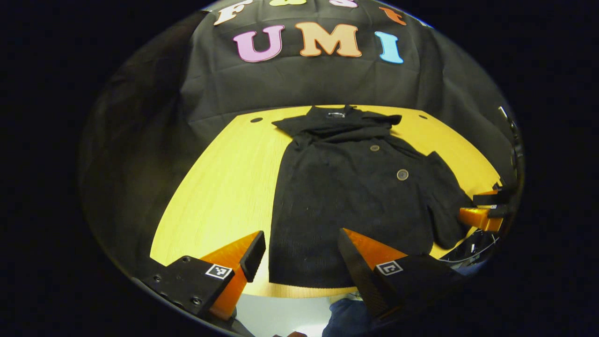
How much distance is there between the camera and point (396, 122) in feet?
1.165

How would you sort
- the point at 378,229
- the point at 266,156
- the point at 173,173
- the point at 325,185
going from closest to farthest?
the point at 378,229 < the point at 325,185 < the point at 266,156 < the point at 173,173

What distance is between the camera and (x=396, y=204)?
0.614 feet

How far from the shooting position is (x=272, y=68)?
625 mm

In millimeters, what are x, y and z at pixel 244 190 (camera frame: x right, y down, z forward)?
(-101, 43, 259)

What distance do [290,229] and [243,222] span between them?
7.7 centimetres

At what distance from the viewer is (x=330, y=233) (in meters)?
0.175

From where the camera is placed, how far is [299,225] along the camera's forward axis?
190 mm

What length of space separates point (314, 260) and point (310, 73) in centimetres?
88.1

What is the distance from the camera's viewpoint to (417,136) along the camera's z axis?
1.171 ft

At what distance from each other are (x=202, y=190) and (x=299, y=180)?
0.208m

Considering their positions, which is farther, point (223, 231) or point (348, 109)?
point (348, 109)

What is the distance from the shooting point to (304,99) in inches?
29.79

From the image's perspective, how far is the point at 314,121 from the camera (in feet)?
1.286

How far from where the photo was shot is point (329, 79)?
2.192 ft

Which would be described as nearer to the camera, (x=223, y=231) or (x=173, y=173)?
(x=223, y=231)

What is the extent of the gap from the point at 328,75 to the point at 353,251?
0.876 meters

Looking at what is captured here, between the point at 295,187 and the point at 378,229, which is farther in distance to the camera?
the point at 295,187

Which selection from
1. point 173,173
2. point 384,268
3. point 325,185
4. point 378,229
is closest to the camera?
point 384,268

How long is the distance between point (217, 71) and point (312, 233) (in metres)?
1.008

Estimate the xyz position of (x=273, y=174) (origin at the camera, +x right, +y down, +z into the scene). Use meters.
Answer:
(-0.051, 0.011, 0.288)

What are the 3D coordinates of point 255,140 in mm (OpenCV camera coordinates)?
(-129, -100, 414)

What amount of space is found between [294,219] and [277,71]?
833mm
